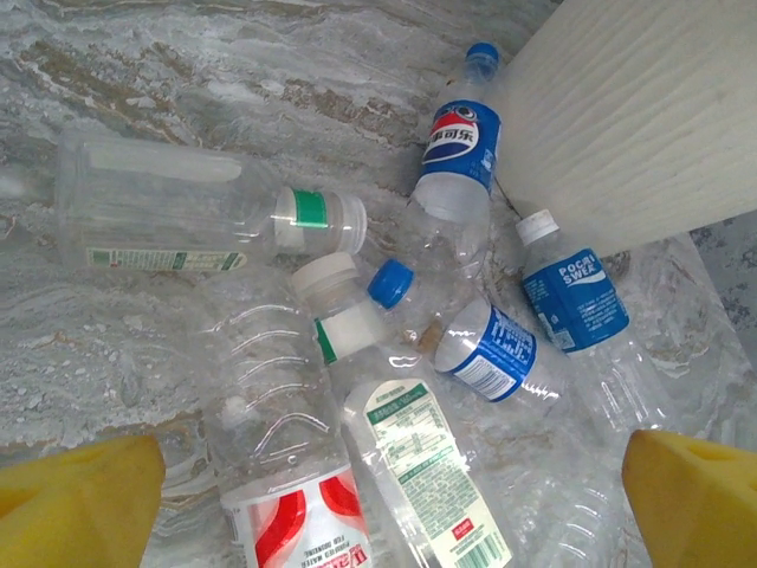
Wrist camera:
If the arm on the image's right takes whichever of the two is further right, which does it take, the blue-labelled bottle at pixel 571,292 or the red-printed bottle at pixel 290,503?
the blue-labelled bottle
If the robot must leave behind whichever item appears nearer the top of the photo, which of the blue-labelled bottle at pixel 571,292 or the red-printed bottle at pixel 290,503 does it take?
the red-printed bottle
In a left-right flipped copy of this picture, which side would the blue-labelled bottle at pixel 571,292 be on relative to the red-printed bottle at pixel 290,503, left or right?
left
